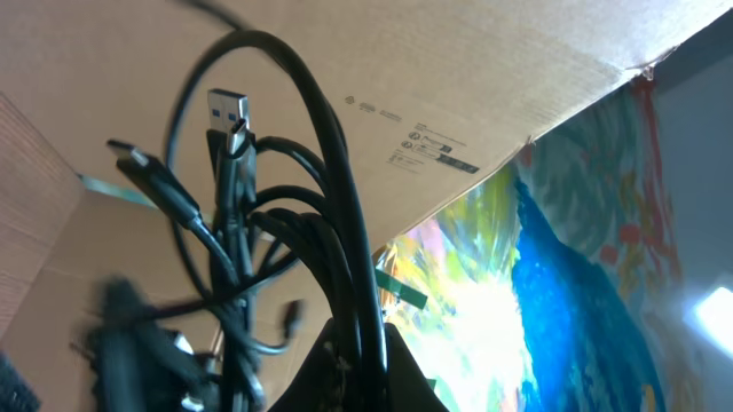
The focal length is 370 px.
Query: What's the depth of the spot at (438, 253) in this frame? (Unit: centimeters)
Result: The depth is 127.9 centimeters.
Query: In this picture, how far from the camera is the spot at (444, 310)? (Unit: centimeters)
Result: It's roughly 122.2 centimeters from the lens.
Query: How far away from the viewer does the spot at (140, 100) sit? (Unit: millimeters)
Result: I'd estimate 550 millimeters.
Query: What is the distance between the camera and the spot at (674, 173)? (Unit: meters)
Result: Close to 1.902 meters.
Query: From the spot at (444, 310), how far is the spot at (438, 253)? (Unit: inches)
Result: Looks like 7.5 inches.
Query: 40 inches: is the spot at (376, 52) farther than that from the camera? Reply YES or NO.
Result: NO
